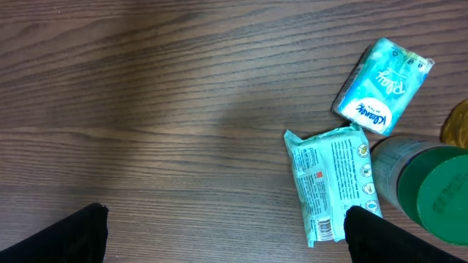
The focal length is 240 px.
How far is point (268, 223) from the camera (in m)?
0.264
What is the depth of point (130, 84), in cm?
26.2
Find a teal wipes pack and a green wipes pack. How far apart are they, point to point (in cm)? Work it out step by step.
Teal wipes pack: at (384, 82), depth ~ 20.7 cm
Green wipes pack: at (330, 158), depth ~ 22.0 cm
Offset in the image plane ~ 8.0 cm
Depth offset = 22.0 - 20.7 = 1.3 cm
Straight-line distance = sqrt(offset in the image plane**2 + depth offset**2) = sqrt(8.0**2 + 1.3**2) = 8.1 cm
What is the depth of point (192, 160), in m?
0.265
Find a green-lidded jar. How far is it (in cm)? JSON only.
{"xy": [420, 167], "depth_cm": 16.9}
